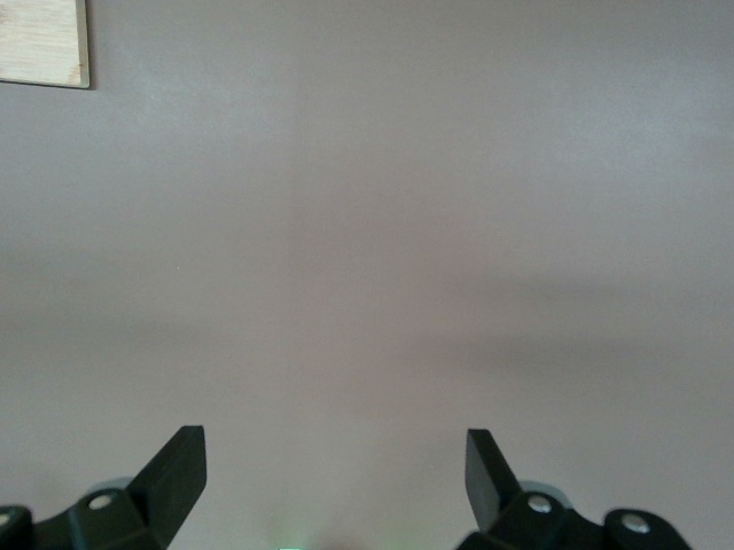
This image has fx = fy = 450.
[request] Tell me the distance from the viewpoint to the spot at 701,338.
[reply] 57 cm.
[request] Which lies at a shorter distance from the camera: the spot at 624,53 or the spot at 82,525?
[reply] The spot at 82,525.
[request] Work out how far the spot at 39,170 is from the camera's viewpoint.
[reply] 53 cm.
[request] Say how far the spot at 44,285 is from the spot at 39,170.
[reply] 15 cm.
[request] For this image, determine the depth of the spot at 44,285.
[reply] 56 cm.
[request] Report the depth value at the spot at 395,148.
[reply] 52 cm.
